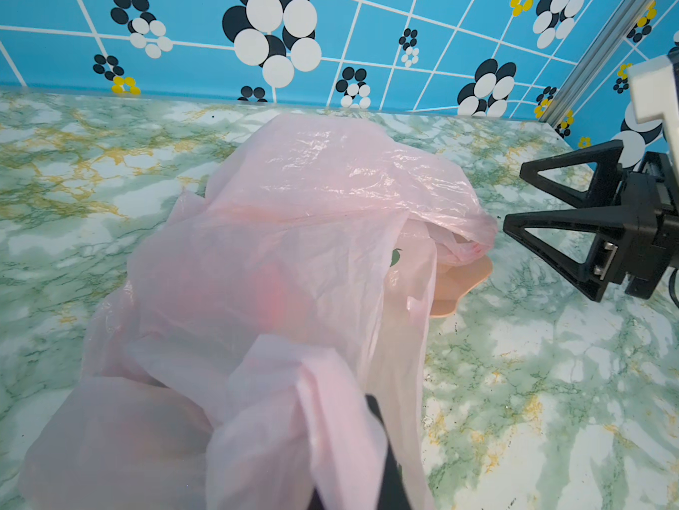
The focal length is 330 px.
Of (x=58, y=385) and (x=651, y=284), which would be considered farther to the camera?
(x=58, y=385)

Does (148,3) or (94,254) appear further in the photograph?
(148,3)

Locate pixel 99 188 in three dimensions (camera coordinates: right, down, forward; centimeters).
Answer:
(-28.3, -7.7, 40.7)

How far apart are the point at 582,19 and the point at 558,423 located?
2.470 feet

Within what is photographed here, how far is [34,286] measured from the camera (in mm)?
334

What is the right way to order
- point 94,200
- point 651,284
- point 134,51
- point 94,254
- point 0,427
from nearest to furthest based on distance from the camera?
point 651,284
point 0,427
point 94,254
point 94,200
point 134,51

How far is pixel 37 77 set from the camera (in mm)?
487

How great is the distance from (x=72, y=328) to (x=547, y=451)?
477mm

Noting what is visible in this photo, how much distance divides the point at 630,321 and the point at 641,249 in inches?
15.23

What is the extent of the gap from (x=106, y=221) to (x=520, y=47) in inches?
31.68

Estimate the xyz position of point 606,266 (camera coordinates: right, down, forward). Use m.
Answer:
(0.183, 0.007, 0.221)

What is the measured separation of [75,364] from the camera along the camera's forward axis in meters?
0.308

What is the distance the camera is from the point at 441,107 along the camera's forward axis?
0.733 meters

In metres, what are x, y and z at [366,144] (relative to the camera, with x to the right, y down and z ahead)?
(0.025, -0.094, 0.292)

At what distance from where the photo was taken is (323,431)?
0.258ft

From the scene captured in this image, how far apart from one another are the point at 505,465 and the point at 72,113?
656mm

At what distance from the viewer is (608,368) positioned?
1.423 feet

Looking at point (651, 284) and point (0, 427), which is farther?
point (0, 427)

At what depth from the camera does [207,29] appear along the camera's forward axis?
49.4 cm

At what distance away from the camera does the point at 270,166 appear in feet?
0.925

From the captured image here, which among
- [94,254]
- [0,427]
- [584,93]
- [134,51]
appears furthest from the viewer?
[584,93]

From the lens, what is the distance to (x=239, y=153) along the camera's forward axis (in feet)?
0.962

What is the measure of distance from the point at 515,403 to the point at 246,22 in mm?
613
